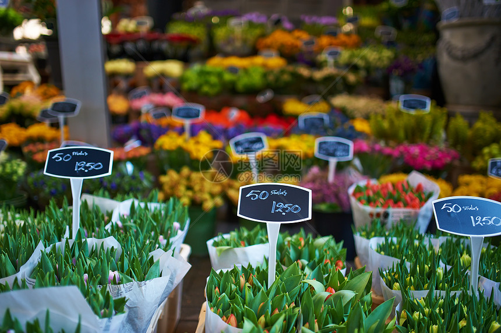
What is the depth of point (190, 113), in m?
2.807
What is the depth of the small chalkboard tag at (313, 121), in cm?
319.9
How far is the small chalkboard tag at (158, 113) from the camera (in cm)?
331.1
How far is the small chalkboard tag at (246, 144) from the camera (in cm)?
224.4
